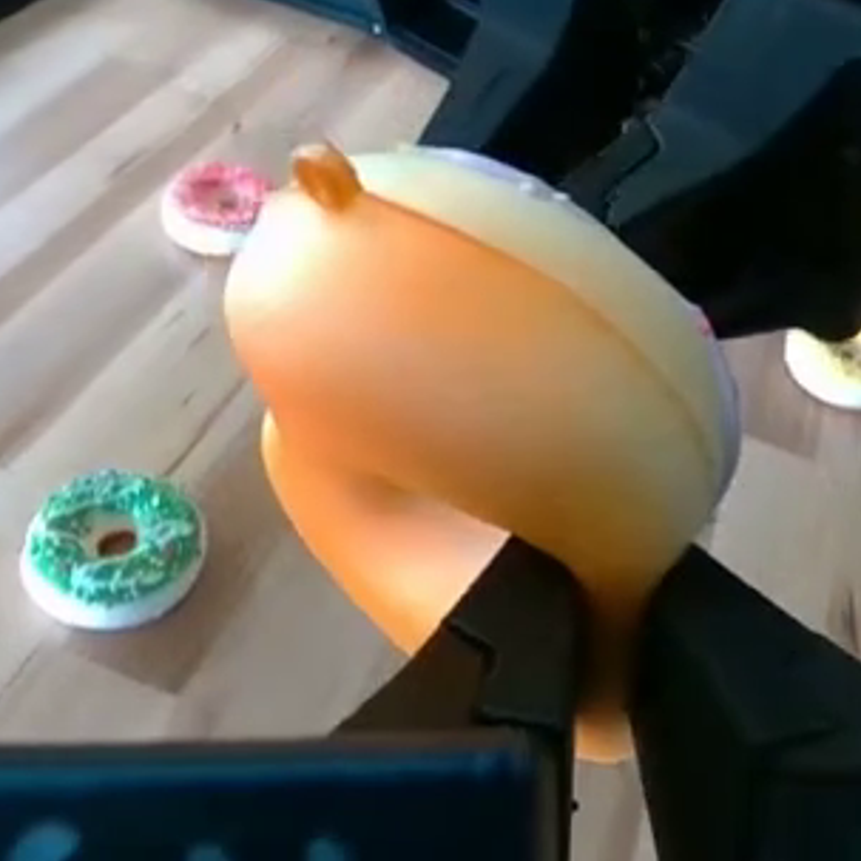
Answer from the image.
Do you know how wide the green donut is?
around 4.9 centimeters

